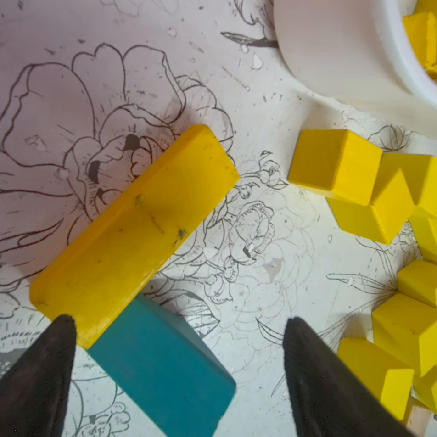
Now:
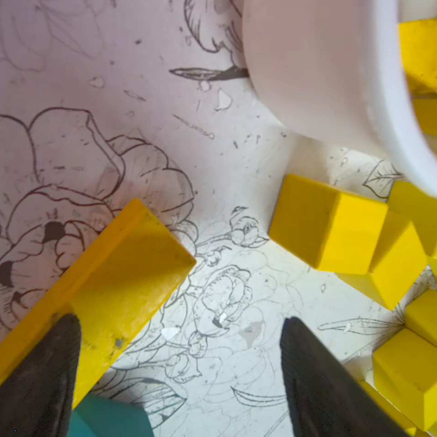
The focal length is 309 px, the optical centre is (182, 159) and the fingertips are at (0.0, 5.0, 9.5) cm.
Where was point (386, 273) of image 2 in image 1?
[383, 208]
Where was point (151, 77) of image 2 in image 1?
[208, 35]
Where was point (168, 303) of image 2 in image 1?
[210, 224]
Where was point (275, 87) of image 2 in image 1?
[301, 43]
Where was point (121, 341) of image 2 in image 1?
[182, 232]
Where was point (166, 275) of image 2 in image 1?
[218, 182]
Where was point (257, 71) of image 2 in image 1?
[284, 38]
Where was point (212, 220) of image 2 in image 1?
[246, 158]
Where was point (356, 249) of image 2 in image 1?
[361, 180]
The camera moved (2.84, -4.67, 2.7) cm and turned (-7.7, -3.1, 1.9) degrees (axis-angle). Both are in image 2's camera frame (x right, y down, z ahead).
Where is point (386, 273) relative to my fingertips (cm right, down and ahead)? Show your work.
In image 1: (383, 208)
Lens distortion: small
Corrected for the turn = (383, 208) rotated by (7.7, 3.1, -1.9) degrees = (406, 160)
Parallax in y = 160 - 273 = -113 px
Pixels from centre = 160 - 159 = 1 px
Depth = (focal length · move down - pixels from centre · move ahead) / parallax = (309 · (-4.67) - 1 · 2.7) / (-113) = (-1443.03 - 2.7) / (-113) = -1445.73 / (-113) = 12.8 cm
Right of the camera ≈ 8.5 cm
Down from the camera ≈ 4.4 cm
From the fingertips = (right, down, depth) - fingertips = (8.5, 4.4, 12.8) - (0.0, 5.0, 9.5) = (8.5, -0.6, 3.3) cm
Between the fingers? no
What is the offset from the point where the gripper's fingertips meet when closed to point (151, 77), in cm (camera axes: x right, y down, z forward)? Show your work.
In image 1: (208, 35)
Lens distortion: small
Corrected for the turn = (208, 35) rotated by (7.7, 3.1, -1.9) degrees = (222, -18)
Parallax in y = -18 - 77 = -95 px
Pixels from centre = -18 - 159 = -177 px
Depth = (focal length · move down - pixels from centre · move ahead) / parallax = (309 · (-4.67) - (-177) · 2.7) / (-95) = (-1443.03 - (-477.9)) / (-95) = -965.13 / (-95) = 10.2 cm
Right of the camera ≈ -1.0 cm
Down from the camera ≈ -2.5 cm
From the fingertips = (right, down, depth) - fingertips = (-1.0, -2.5, 10.2) - (0.0, 5.0, 9.5) = (-1.0, -7.5, 0.7) cm
Between the fingers? no
